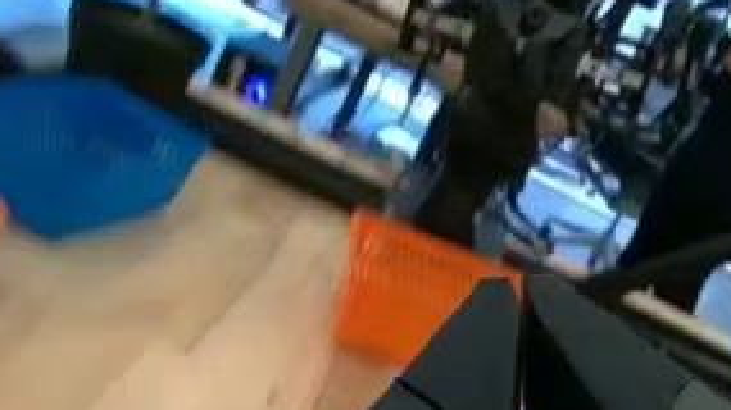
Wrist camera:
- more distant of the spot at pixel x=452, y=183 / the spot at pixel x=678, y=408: The spot at pixel x=452, y=183
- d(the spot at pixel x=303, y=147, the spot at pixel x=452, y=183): 166 mm
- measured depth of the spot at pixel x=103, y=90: 654 mm
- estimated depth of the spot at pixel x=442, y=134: 772 mm
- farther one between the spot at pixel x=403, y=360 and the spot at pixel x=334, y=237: The spot at pixel x=334, y=237
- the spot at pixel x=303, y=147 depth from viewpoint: 855 mm
